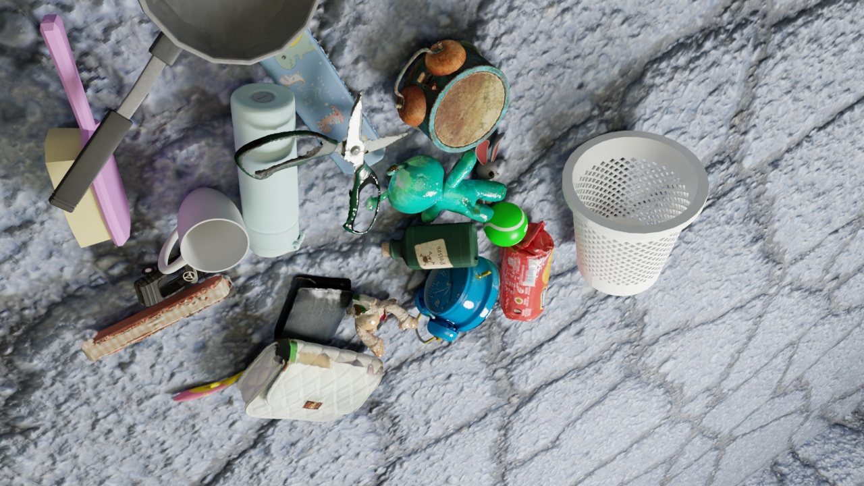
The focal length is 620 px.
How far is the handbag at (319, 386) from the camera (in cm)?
92.0
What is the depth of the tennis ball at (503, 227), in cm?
90.8
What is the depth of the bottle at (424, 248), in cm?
85.9
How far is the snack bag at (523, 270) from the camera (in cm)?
98.7
